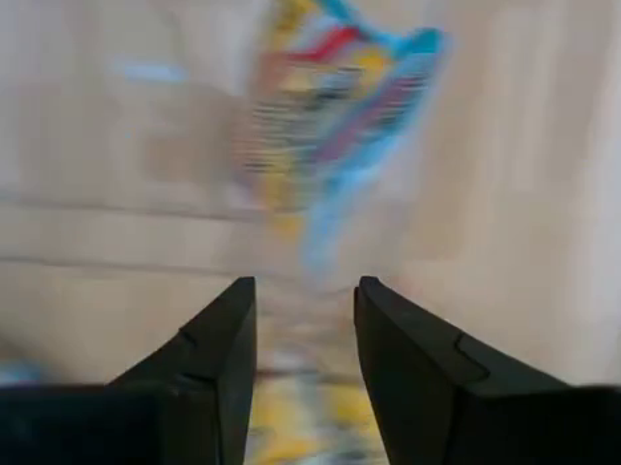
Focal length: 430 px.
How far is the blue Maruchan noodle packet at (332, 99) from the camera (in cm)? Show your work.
Actual span ~ 14.9 cm
Edge pixels: (284, 234), (361, 22)
Apparent span = sqrt((361 - 284)**2 + (234 - 22)**2) = 226 px
Depth = focal length * actual span / apparent span = 430 * 14.9 / 226 = 28.3 cm
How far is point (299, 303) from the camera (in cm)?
32.3
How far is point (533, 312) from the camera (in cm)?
35.8
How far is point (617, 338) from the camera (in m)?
0.379
